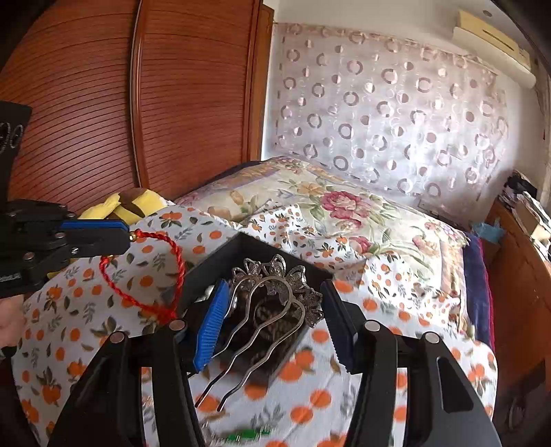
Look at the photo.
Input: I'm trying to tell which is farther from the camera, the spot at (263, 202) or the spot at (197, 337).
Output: the spot at (263, 202)
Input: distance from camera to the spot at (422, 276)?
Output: about 650 millimeters
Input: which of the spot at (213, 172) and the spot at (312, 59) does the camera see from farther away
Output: the spot at (312, 59)
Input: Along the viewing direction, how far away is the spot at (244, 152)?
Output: about 1286 millimeters
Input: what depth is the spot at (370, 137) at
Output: about 1630 millimeters
